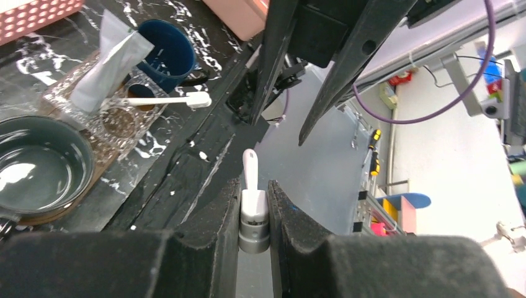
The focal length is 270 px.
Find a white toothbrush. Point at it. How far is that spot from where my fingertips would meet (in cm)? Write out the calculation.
Where the fingertips would meet: at (253, 183), depth ≈ 14.9 cm
White toothbrush: at (198, 99), depth ≈ 33.3 cm
Ahead = object depth − fingertip depth = 33.3 − 14.9 = 18.4 cm
Right of the fingertips ≈ -7.2 cm
Down from the fingertips ≈ -8.2 cm
Straight-line distance = √(ahead² + right² + down²) = √(18.4² + (-7.2)² + (-8.2)²) = 21.4 cm
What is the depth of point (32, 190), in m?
0.293
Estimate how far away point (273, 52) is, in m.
0.182
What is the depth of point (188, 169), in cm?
46.4
